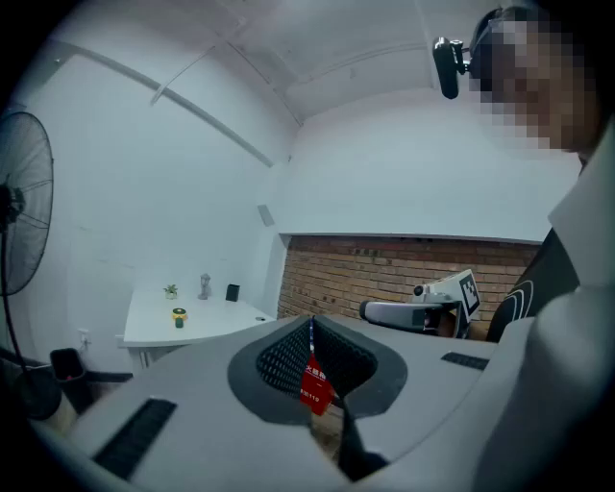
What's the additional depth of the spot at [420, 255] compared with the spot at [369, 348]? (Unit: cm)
75.4

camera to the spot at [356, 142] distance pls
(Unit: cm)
111.1

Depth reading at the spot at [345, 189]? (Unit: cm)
107.1

